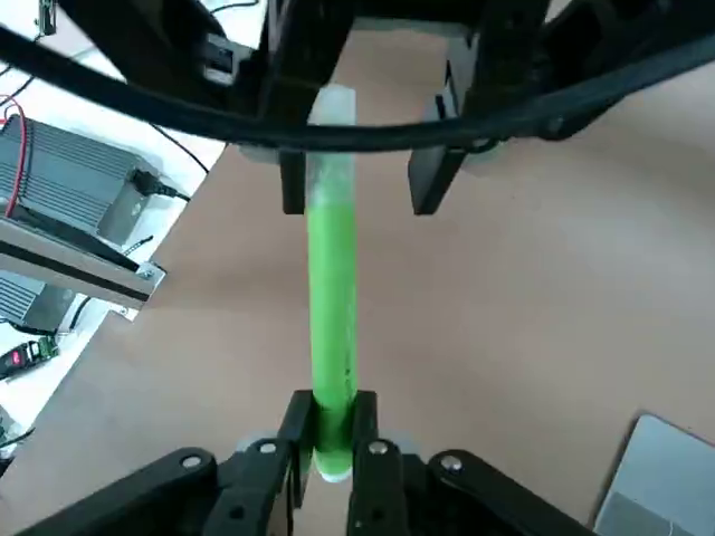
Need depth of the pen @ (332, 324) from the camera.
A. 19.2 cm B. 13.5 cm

B. 13.5 cm

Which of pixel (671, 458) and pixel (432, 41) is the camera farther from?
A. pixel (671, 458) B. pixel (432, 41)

B. pixel (432, 41)

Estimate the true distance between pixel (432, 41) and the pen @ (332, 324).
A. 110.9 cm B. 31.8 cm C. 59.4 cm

C. 59.4 cm

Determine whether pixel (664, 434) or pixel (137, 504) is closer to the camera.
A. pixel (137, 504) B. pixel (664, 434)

A. pixel (137, 504)

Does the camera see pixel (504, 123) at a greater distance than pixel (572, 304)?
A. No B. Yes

A. No

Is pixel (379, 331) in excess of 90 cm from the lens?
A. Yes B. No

B. No

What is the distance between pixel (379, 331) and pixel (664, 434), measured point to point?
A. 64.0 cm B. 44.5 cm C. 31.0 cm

C. 31.0 cm

